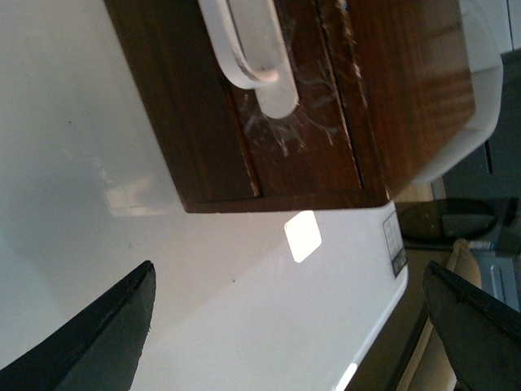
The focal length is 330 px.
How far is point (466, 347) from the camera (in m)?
0.083
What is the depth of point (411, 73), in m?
0.211
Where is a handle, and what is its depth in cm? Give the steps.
Position in the image: (242, 28)
Opposite edges: (219, 64), (284, 47)
Size in the image = sqrt((284 - 219)^2 + (64 - 47)^2) = 67 px
Real size ≈ 3.8 cm
Distance from the camera = focal length * real size / size in the image = 330 * 3.8 / 67 = 18.7 cm
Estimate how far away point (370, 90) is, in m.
0.169
